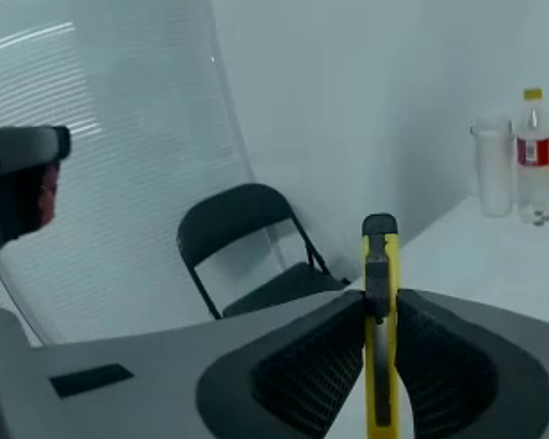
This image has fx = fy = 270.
Seen from the camera, the spot at [154, 173] lies at a depth of 1090 millimeters.
Seen from the camera, the yellow utility knife at [380, 339] lies at a depth of 104 millimeters.
Seen from the camera, the spot at [311, 29] lies at a depth of 732 millimeters.
Seen from the camera, the spot at [150, 165] lies at a depth of 1077 millimeters.
Seen from the camera, the spot at [507, 147] lies at a depth of 335 millimeters.
Seen from the camera, the spot at [325, 8] lies at a depth of 635 millimeters.
From the viewpoint, the spot at [195, 120] is farther than the spot at [435, 140] by approximately 555 millimeters.
